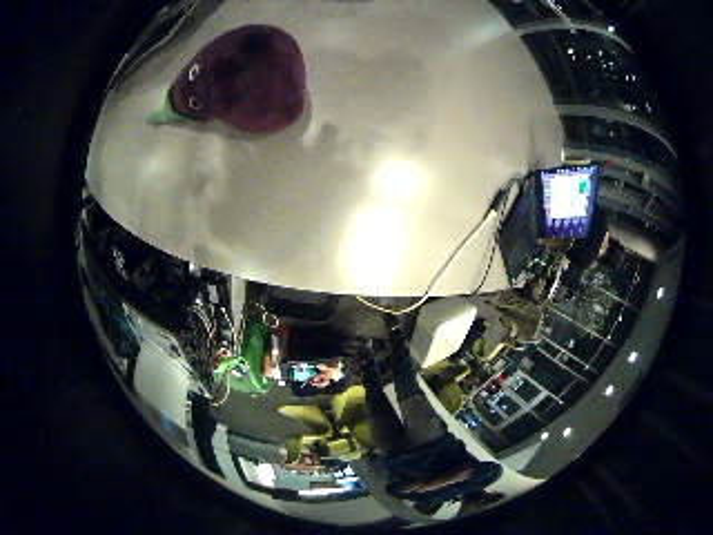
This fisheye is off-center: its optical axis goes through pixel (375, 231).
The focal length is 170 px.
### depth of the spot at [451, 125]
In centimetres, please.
Approx. 22.9 cm.

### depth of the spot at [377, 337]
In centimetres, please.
Approx. 120.8 cm.

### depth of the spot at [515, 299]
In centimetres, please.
Approx. 105.0 cm.

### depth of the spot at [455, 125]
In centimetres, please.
Approx. 23.2 cm.

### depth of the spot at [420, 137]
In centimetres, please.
Approx. 21.2 cm.

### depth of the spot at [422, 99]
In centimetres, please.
Approx. 19.8 cm.

